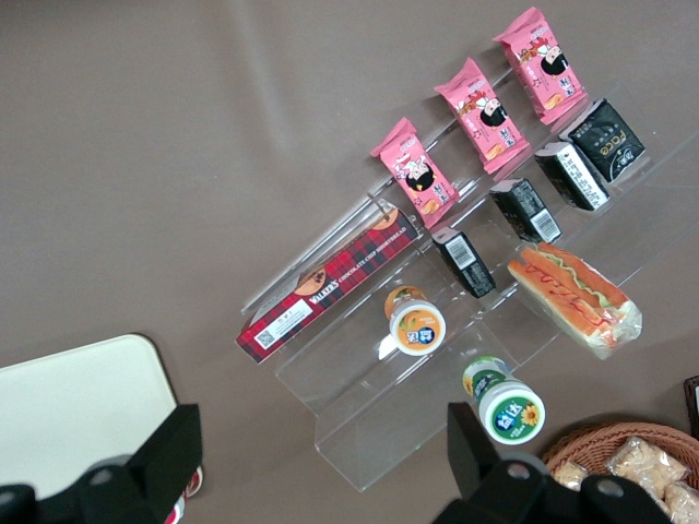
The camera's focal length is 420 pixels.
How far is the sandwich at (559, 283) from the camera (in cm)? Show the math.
Actual size ~ 12.1 cm
Opposite edges: (521, 252), (628, 340)
Size in the image = sqrt((628 - 521)**2 + (340 - 252)**2) = 139 px
Depth = focal length * actual size / size in the image = 420 * 12.1 / 139 = 36.6 cm
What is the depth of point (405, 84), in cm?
54.0
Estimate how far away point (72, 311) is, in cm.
58.7
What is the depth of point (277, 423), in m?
0.622
